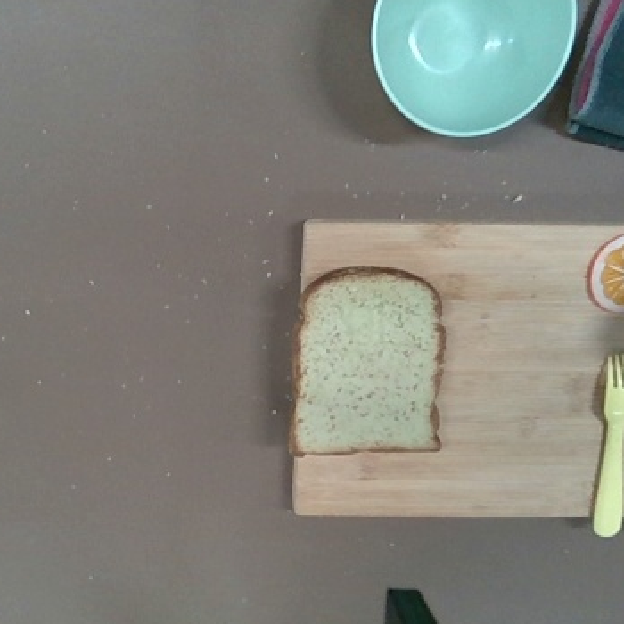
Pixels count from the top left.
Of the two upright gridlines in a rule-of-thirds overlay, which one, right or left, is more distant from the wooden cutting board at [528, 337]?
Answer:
Left.
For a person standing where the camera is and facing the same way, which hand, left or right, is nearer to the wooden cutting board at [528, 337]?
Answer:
Right.
